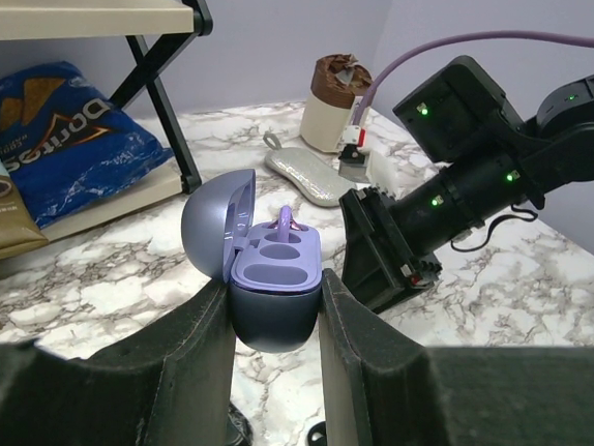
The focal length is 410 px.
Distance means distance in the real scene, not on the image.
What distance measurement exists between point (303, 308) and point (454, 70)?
259 mm

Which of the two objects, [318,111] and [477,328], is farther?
[318,111]

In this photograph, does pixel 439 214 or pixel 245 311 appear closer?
pixel 245 311

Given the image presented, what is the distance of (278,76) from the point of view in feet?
2.654

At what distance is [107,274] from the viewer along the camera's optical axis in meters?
0.417

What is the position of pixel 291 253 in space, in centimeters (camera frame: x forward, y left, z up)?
(13.6, 0.2, -1.0)

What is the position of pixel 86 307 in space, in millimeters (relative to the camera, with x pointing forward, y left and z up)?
(382, 201, -81)

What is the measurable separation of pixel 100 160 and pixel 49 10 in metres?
0.156

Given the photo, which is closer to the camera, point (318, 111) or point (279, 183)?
point (279, 183)

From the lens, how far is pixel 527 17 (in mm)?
670

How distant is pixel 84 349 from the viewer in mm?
351

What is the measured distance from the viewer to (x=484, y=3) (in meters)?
0.718

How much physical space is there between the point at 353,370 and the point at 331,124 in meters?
0.637

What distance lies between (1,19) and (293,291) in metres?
0.329

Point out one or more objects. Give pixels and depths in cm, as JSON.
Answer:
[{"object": "purple charging case", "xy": [272, 326], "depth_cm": 11.4}]

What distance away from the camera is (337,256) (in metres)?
0.512

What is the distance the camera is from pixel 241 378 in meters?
0.361

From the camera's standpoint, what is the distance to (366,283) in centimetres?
36.5
